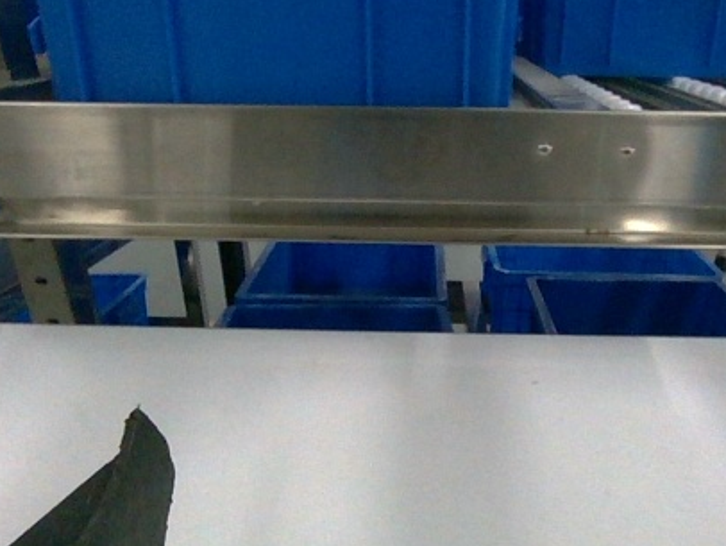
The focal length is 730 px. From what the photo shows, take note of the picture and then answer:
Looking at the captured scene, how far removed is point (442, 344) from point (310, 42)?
0.812 feet

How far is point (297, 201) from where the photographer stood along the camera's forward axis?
0.529 m

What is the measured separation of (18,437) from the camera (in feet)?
1.648

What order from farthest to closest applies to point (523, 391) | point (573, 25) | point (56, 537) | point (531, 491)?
point (573, 25)
point (523, 391)
point (531, 491)
point (56, 537)

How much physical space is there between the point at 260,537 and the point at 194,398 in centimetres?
14.5

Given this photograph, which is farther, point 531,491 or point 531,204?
point 531,204

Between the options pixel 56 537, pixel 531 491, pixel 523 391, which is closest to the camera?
pixel 56 537

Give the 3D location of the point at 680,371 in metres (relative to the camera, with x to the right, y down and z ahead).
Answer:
(0.242, 0.075, 0.537)

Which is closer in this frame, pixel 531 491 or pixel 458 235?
pixel 531 491

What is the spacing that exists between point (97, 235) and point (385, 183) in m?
0.225

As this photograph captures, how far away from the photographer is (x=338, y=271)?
1.551 m

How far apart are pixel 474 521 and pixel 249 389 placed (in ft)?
0.652

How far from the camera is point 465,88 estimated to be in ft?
1.641

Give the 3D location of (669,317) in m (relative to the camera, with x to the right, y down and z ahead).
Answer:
(0.523, 0.077, 1.205)

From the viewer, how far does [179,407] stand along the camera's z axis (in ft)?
1.705

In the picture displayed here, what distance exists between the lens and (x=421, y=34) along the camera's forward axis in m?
0.491

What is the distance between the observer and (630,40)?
36.34 inches

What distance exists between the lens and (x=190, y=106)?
0.507 m

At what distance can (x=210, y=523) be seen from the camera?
1.390ft

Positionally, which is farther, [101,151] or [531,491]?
[101,151]

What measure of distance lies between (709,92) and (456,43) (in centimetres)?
48.6

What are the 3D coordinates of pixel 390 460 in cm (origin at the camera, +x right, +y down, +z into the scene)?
(1.8, 12.1, 46.3)

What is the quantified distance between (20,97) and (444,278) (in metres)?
0.754
